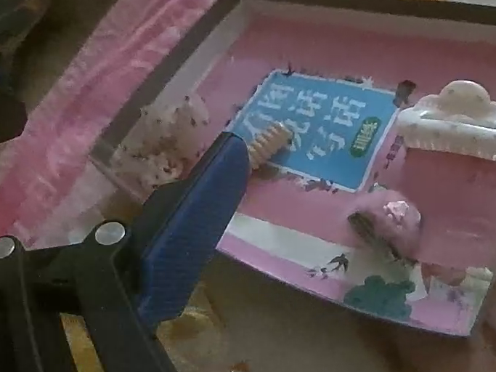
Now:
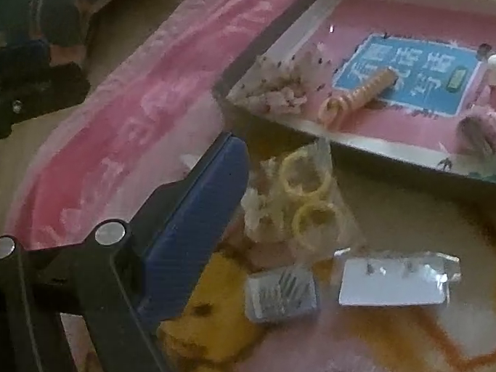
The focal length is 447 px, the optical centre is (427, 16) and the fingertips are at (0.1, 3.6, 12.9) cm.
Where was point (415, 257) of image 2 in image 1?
out of view
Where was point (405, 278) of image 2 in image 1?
out of view
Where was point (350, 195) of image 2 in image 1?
[222, 304]
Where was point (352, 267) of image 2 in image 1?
out of view
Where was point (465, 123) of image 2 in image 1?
[355, 218]
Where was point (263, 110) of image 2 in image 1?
[135, 185]
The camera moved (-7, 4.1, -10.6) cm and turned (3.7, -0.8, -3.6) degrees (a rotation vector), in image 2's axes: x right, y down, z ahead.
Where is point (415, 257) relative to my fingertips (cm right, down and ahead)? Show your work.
Same point in image 1: out of view, so can't triangulate
Depth: about 25.7 cm
Right of the camera: about -0.8 cm
Down from the camera: about 15.5 cm
Offset = (right, down, depth) - fingertips = (-0.8, 15.5, 25.7) - (0.1, 3.6, 12.9) = (-0.9, 11.9, 12.8) cm
Between the fingers? no
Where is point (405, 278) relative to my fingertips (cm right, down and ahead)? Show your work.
Same point in image 1: out of view, so can't triangulate
Depth: about 23.9 cm
Right of the camera: about -1.4 cm
Down from the camera: about 16.0 cm
Offset = (right, down, depth) - fingertips = (-1.4, 16.0, 23.9) - (0.1, 3.6, 12.9) = (-1.5, 12.4, 11.0) cm
Between the fingers? no
